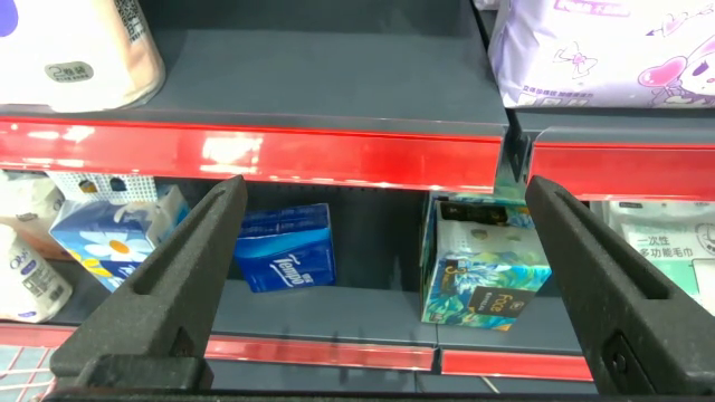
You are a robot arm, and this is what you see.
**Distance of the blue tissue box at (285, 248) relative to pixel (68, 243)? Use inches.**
11.4 inches.

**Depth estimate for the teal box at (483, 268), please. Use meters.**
0.444 meters.

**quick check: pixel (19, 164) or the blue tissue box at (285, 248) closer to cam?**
Pixel (19, 164).

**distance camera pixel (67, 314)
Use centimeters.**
62.1 centimeters.

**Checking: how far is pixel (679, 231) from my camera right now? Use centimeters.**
56.7 centimeters.

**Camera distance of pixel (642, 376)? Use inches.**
2.8 inches.

